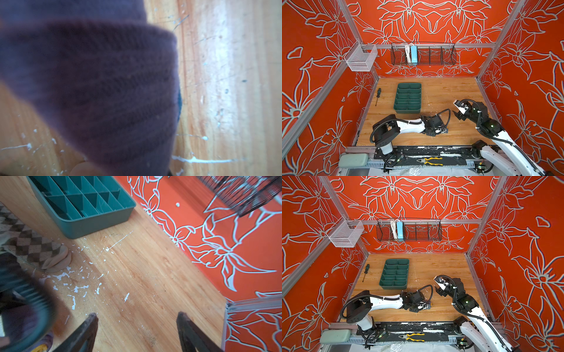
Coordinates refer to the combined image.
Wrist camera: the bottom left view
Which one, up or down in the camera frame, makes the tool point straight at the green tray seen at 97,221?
up

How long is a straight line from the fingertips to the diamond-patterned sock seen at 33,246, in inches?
13.5 inches

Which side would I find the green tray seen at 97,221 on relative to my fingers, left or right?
left

